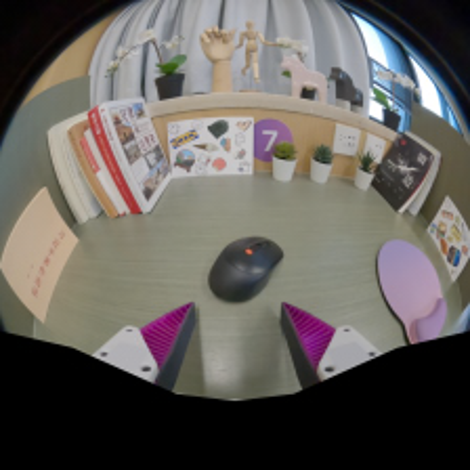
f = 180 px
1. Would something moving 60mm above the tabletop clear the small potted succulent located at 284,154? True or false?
False
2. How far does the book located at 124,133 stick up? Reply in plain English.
The book located at 124,133 rises 228mm from the tabletop.
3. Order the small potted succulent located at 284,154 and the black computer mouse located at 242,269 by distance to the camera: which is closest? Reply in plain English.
Between the small potted succulent located at 284,154 and the black computer mouse located at 242,269, the lens is nearest to the black computer mouse.
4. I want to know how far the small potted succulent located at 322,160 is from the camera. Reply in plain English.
From the lens, the small potted succulent located at 322,160 is about 401mm away.
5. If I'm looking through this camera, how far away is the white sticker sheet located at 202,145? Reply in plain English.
Measured from the camera, the white sticker sheet located at 202,145 is 410mm away.
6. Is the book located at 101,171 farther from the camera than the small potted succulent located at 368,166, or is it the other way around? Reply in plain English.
Comparing the small potted succulent located at 368,166 and the book located at 101,171, the more distant object is the small potted succulent.
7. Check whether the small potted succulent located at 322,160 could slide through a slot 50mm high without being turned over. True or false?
False
